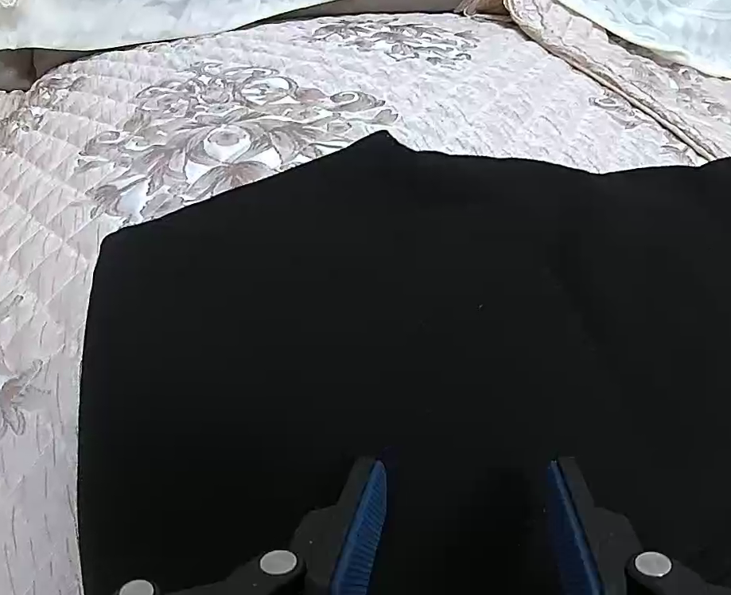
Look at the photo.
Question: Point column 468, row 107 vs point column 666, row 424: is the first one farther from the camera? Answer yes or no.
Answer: yes

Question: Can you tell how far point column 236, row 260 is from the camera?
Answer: 18.3 cm

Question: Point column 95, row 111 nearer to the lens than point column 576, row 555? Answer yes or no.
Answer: no

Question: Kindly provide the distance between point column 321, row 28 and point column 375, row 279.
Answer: 36.3 cm

